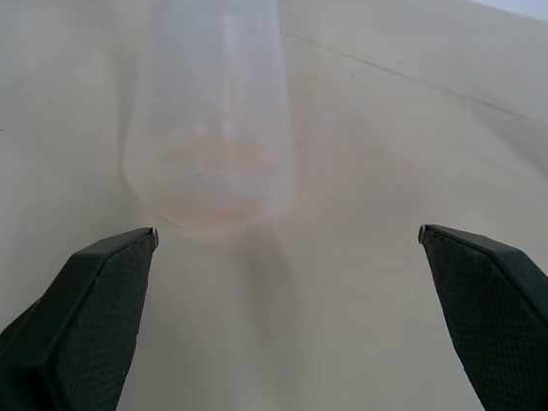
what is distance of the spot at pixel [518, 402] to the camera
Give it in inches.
2.5 in, roughly.
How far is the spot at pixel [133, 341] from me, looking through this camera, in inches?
Somewhere near 3.3 in.
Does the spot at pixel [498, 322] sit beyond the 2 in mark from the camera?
Yes
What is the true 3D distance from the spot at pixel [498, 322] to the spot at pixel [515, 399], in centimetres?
~1.3 cm
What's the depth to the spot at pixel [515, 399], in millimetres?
That's 65 mm.
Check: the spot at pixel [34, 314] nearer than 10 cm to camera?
Yes
